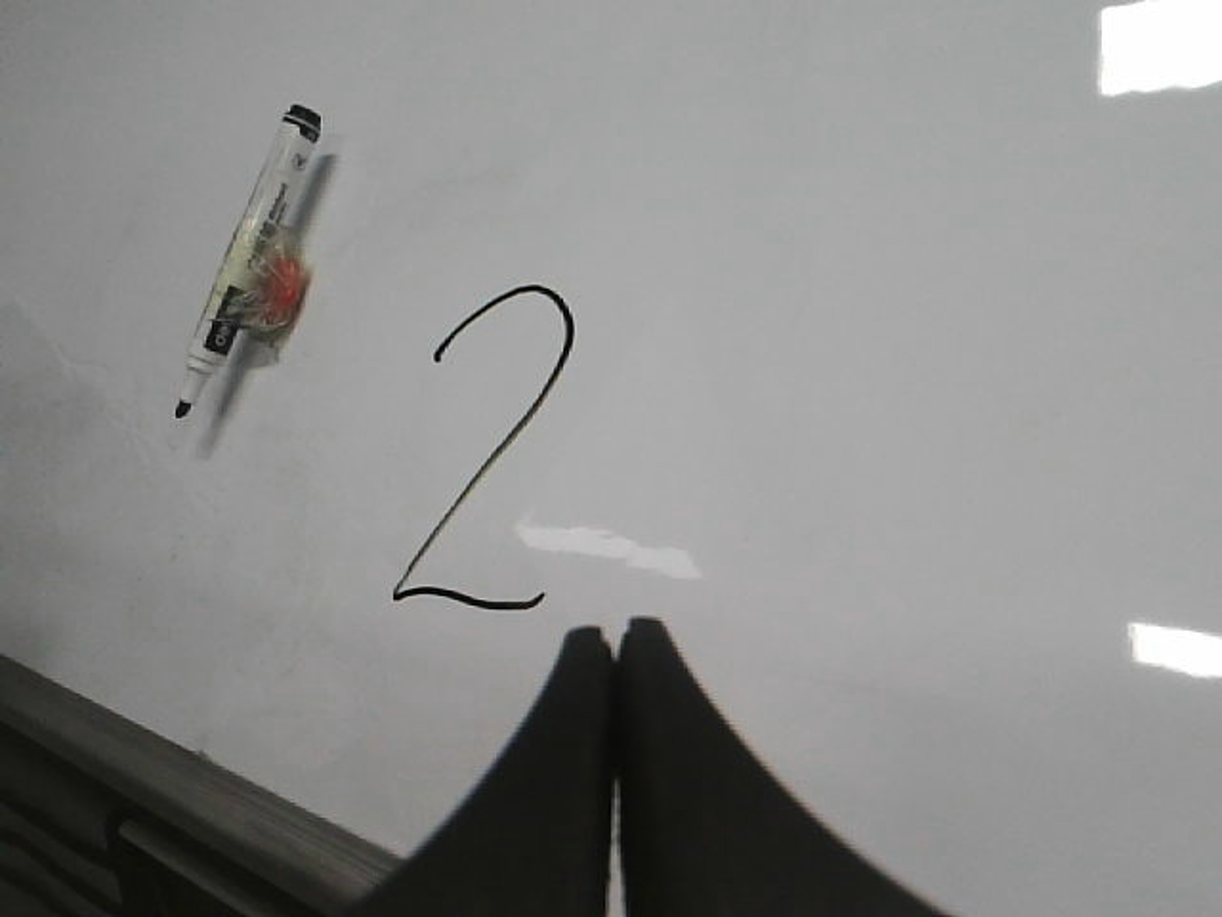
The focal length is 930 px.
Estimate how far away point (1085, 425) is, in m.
0.23
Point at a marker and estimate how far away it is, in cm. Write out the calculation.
Location: (294, 142)
Endpoints: (179, 417), (309, 109)
Size in pixels = sqrt((309 - 179)**2 + (417 - 109)**2) = 334 px
True size ~ 14.1 cm
Distance = focal length * true size / size in pixels = 930 * 14.1 / 334 = 39.3 cm
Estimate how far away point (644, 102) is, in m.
0.32
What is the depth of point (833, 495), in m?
0.26
